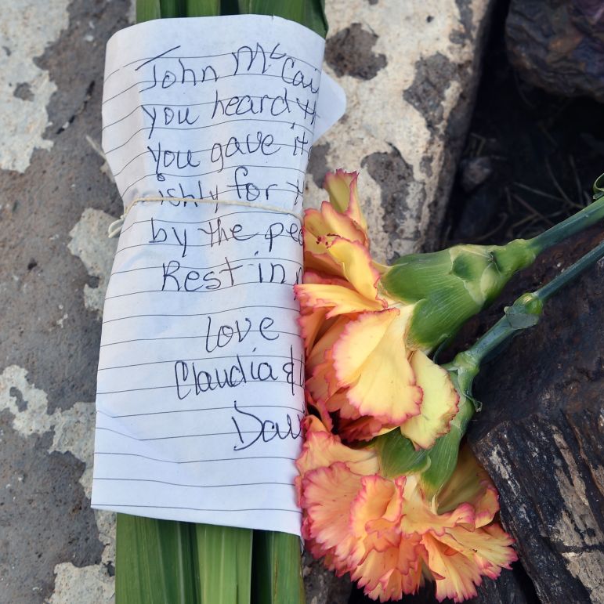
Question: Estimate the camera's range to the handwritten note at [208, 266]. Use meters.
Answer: roughly 0.286m

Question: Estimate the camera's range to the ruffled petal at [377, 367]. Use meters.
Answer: roughly 0.250m

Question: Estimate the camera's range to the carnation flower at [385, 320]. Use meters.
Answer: roughly 0.253m

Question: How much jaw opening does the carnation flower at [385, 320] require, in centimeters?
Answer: roughly 6.6cm

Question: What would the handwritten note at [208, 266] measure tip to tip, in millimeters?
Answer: roughly 140mm

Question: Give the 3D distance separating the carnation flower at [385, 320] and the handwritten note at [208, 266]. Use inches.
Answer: roughly 2.4in

